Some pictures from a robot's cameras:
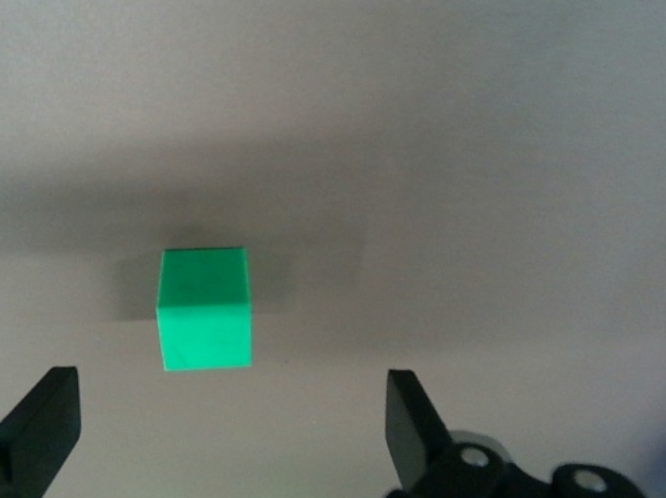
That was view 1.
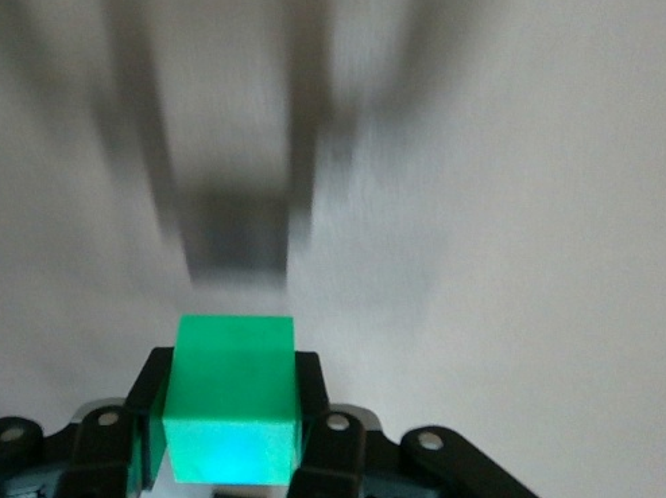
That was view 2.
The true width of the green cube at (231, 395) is thirty-two millimetres.
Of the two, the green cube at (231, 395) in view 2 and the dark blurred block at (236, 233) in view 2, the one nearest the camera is the green cube.
